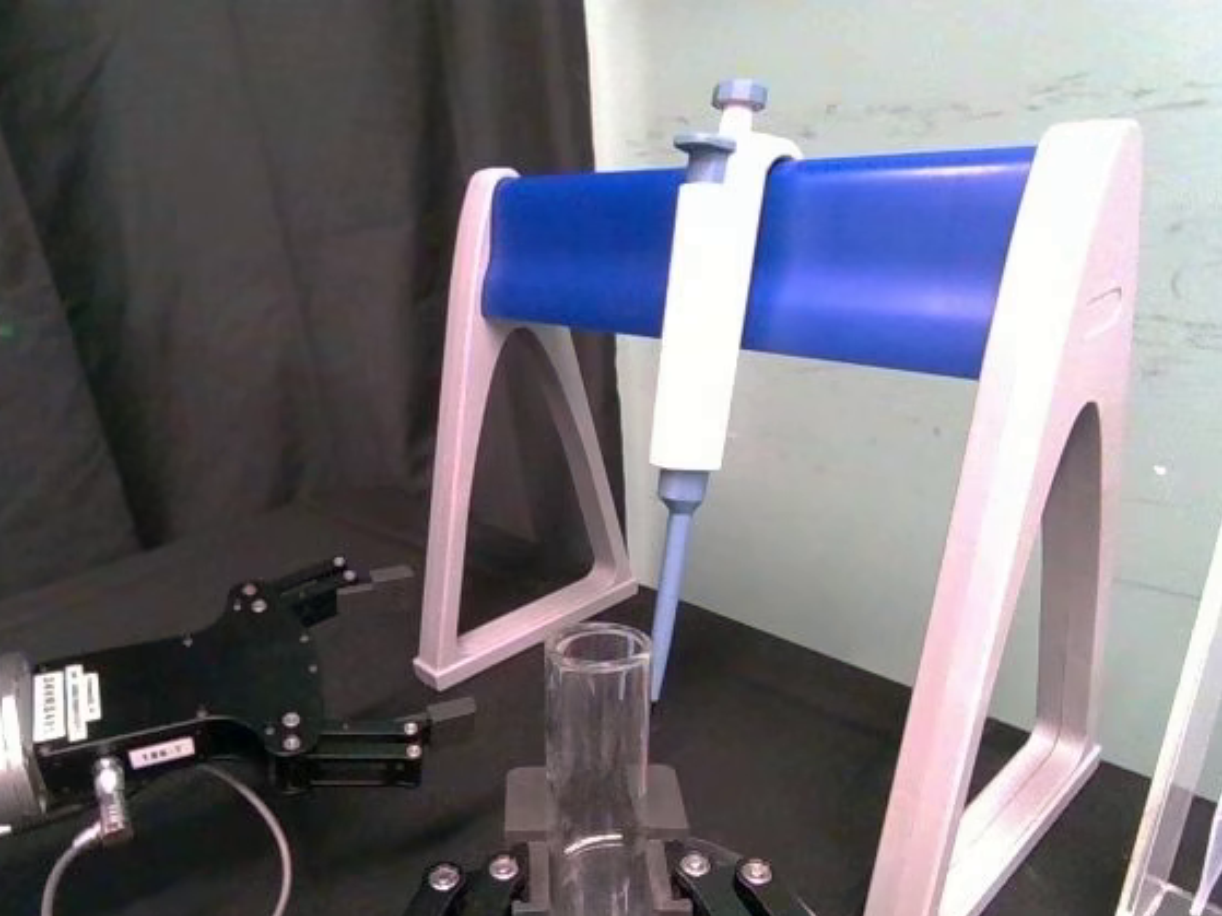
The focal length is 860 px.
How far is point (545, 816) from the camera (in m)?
0.147
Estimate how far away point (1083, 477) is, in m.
0.295
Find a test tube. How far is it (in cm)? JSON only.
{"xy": [611, 748], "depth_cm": 14.2}
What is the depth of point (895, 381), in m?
0.705
